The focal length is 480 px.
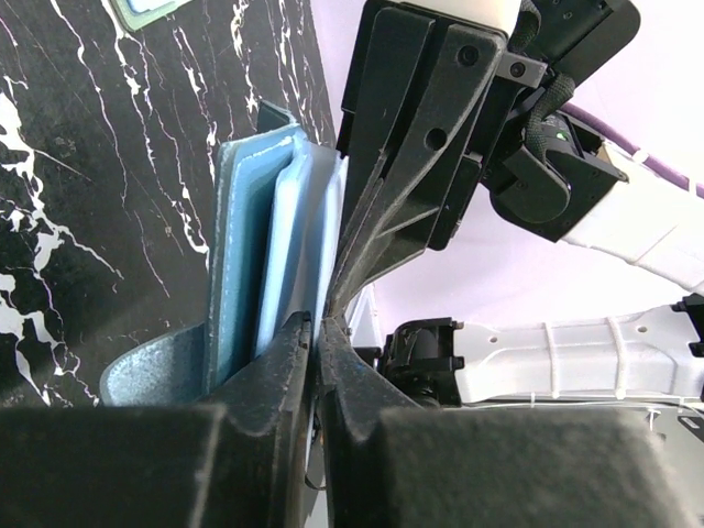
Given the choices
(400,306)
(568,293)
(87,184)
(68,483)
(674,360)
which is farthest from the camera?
(400,306)

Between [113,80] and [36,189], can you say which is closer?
[36,189]

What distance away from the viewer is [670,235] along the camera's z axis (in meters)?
0.32

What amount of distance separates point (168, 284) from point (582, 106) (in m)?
0.55

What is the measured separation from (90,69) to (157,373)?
18.2 centimetres

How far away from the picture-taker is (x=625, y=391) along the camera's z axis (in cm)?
41.8

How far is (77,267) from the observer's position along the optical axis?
20.5cm

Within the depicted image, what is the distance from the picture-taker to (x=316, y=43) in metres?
0.59

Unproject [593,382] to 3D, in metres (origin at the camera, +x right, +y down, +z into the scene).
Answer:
(0.207, 0.102, 0.421)

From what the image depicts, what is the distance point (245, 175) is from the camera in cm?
10.2

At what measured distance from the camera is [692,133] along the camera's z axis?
1.957ft

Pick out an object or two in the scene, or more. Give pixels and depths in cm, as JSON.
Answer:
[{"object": "card holder", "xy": [242, 253], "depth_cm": 10.5}]

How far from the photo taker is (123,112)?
24.2 cm

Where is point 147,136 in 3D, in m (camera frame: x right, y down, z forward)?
(-0.115, -0.072, 0.261)

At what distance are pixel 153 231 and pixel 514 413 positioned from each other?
25.8cm

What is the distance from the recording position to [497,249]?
722 millimetres

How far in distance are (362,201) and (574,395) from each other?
344mm

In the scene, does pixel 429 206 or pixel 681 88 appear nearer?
pixel 429 206
